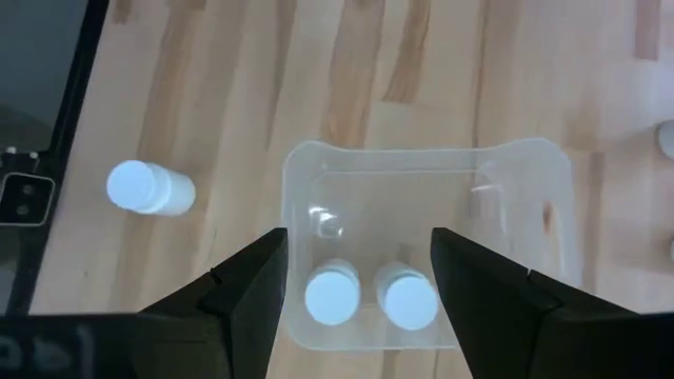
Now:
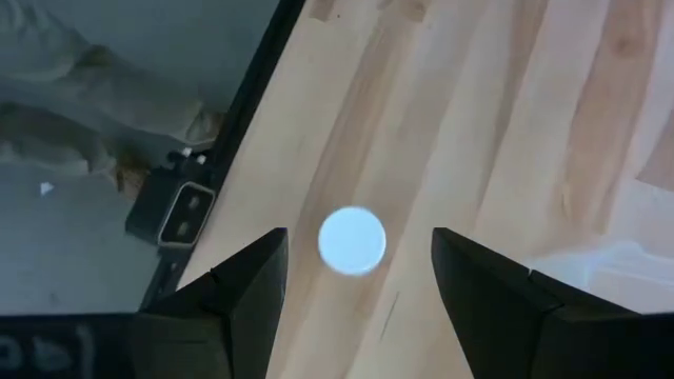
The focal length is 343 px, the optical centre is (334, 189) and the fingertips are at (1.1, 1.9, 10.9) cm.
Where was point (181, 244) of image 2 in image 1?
[26, 224]
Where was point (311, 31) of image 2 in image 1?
[116, 32]
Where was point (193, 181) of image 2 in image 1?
[18, 171]
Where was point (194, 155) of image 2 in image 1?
[24, 152]
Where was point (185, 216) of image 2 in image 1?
[22, 201]
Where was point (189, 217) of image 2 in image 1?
[26, 201]
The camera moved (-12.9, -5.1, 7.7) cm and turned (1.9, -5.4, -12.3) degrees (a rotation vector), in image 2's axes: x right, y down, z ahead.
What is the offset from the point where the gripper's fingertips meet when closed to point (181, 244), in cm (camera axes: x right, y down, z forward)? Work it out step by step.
Match in image 1: (26, 224)
Lens distortion: small
Without the rotation = (26, 224) rotated by (-1.9, 5.4, 12.3) degrees = (78, 174)
Parallax in x = 78 - 181 = -103 px
Pixels from centre = 78 - 334 = -256 px
Depth = (focal length * move right - pixels from centre * move ahead) / parallax = (343 * (-12.9) - (-256) * 7.7) / (-103) = (-4424.7 - (-1971.2)) / (-103) = -2453.5 / (-103) = 23.8 cm
Right of the camera = (x - centre x) * depth / focal length = (181 - 334) * 23.8 / 343 = -10.6 cm
Down from the camera = (y - centre y) * depth / focal length = (244 - 189) * 23.8 / 343 = 3.8 cm
From the fingertips = (right, down, depth) - fingertips = (-10.6, 3.8, 23.8) - (1.1, 1.9, 10.9) = (-11.7, 1.9, 12.9) cm
Between the fingers? no
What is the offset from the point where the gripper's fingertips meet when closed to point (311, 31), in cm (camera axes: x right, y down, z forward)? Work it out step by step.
Match in image 1: (116, 32)
Lens distortion: small
Without the rotation = (116, 32) rotated by (-1.9, 5.4, 12.3) degrees = (196, 16)
Parallax in x = 196 - 311 = -115 px
Pixels from centre = 196 - 334 = -138 px
Depth = (focal length * move right - pixels from centre * move ahead) / parallax = (343 * (-12.9) - (-138) * 7.7) / (-115) = (-4424.7 - (-1062.6)) / (-115) = -3362.1 / (-115) = 29.2 cm
Right of the camera ~ -2.0 cm
Down from the camera ~ -13.6 cm
From the fingertips = (right, down, depth) - fingertips = (-2.0, -13.6, 29.2) - (1.1, 1.9, 10.9) = (-3.1, -15.5, 18.3) cm
Between the fingers? no
